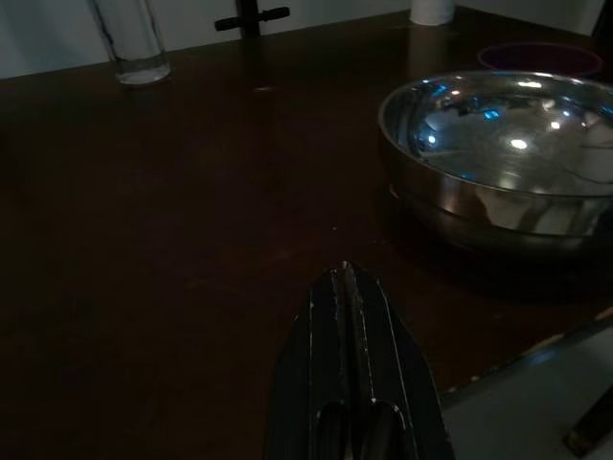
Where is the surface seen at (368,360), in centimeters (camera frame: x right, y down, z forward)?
(1.1, 2.4, 7.1)

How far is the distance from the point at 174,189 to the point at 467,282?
23.3 cm

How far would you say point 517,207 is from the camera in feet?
0.572

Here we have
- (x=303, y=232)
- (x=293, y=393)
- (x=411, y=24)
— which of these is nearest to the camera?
(x=293, y=393)

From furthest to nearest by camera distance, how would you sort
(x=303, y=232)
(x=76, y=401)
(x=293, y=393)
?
(x=303, y=232) → (x=76, y=401) → (x=293, y=393)

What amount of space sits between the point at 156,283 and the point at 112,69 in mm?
512

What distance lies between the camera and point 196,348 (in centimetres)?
20.1

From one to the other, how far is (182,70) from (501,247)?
1.788 feet

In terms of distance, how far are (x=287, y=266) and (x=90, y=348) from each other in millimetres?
116

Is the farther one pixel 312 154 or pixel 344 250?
pixel 312 154

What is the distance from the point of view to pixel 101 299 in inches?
9.18

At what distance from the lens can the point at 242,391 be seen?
0.590 ft

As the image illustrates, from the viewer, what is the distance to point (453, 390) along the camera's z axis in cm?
17.6

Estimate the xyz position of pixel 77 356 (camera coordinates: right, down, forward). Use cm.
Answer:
(-12.1, 6.5, 20.2)

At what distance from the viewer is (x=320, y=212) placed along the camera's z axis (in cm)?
28.4

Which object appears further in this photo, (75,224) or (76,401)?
(75,224)

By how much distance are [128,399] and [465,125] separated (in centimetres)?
26.0

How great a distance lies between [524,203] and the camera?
17.2cm

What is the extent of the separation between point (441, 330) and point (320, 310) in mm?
133

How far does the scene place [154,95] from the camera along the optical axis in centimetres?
51.0

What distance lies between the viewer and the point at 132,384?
0.615 ft

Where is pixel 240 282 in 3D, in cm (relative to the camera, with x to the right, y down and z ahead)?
(-4.1, 3.1, 23.6)

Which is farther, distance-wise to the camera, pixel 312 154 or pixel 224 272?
pixel 312 154
